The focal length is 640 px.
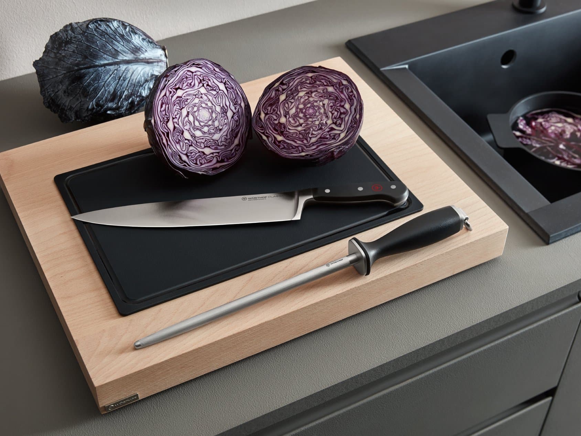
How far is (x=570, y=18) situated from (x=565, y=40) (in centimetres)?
4

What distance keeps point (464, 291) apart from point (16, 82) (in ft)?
2.68

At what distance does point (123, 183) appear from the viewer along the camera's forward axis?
0.83 metres

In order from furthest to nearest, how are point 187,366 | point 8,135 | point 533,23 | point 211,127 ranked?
point 533,23 > point 8,135 > point 211,127 > point 187,366

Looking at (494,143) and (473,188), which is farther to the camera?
(494,143)

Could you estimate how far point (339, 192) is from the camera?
31.1 inches

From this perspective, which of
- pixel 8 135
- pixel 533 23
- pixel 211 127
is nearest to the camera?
pixel 211 127

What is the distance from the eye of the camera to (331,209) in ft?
2.59

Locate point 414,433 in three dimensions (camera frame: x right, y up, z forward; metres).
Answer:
(0.17, -0.29, 0.86)

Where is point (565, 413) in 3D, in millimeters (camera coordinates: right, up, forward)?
(448, -320, 1052)

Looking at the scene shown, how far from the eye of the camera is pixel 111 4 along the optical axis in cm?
111

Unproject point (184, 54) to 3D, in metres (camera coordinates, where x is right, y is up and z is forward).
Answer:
(-0.19, 0.29, 1.14)

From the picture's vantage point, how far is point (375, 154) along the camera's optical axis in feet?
2.81

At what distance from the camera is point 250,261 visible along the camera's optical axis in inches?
28.9

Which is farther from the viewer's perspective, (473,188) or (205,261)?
(473,188)

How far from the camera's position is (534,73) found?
1.23 metres

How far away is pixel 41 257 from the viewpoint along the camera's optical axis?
74 centimetres

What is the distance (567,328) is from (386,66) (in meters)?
0.49

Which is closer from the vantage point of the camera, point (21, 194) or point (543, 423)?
point (21, 194)

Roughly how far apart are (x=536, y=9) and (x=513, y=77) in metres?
0.13

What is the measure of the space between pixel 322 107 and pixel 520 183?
0.29m

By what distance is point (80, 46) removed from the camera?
0.89 meters

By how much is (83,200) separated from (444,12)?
2.61ft
